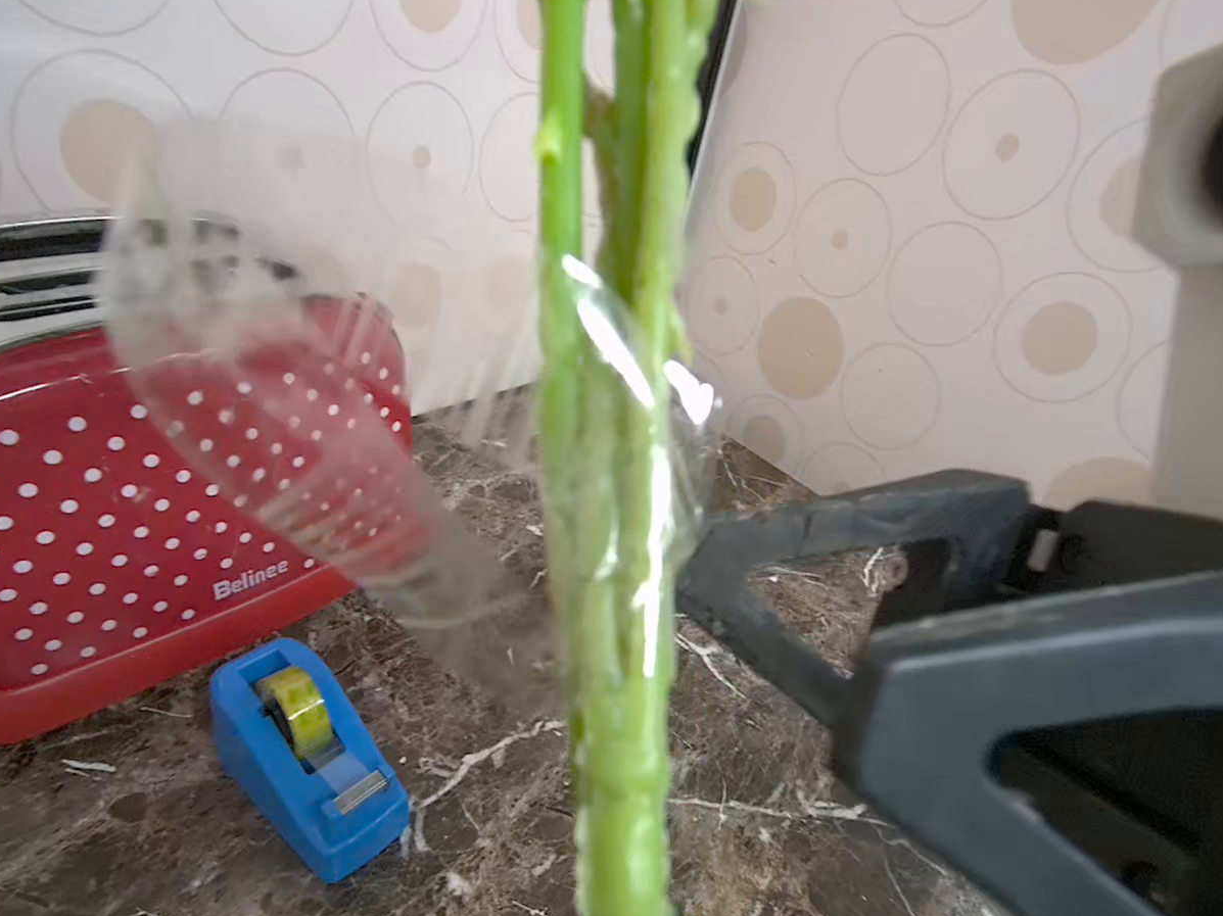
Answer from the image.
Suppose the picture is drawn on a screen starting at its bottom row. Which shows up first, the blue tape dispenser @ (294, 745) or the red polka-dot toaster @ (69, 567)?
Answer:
the blue tape dispenser
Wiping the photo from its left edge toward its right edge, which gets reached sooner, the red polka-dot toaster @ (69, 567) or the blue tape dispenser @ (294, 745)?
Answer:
the red polka-dot toaster
